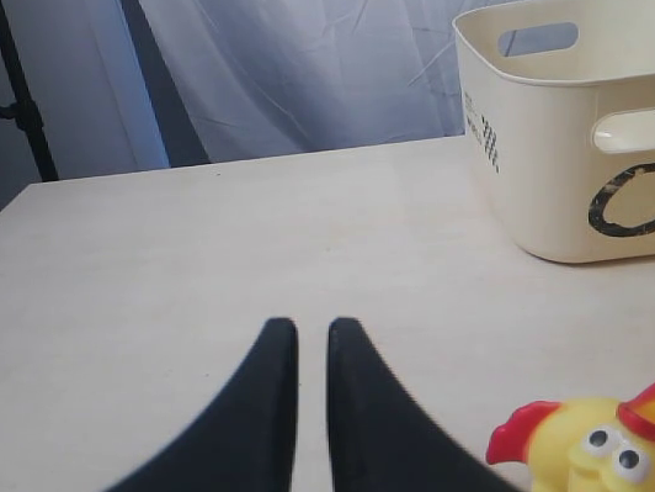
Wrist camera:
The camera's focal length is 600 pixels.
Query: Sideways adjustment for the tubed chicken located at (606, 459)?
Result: Right: 0.112 metres
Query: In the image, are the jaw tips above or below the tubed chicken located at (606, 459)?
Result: Above
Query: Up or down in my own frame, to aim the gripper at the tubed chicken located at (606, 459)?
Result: Down
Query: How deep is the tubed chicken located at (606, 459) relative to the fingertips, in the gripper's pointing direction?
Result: About 0.083 metres
